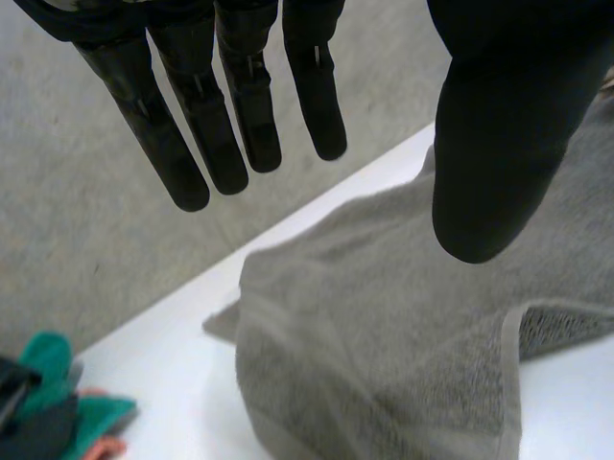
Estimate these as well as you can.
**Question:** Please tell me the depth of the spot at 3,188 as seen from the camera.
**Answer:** The camera is separated from the spot at 3,188 by 52.4 centimeters.

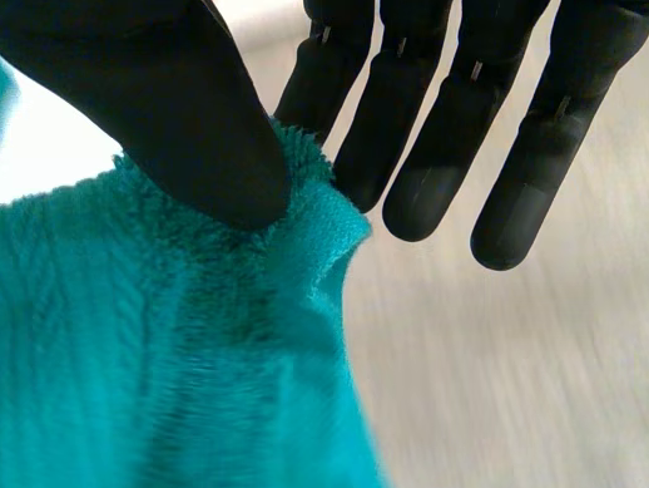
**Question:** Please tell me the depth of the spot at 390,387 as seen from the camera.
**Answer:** The camera is separated from the spot at 390,387 by 56.3 centimeters.

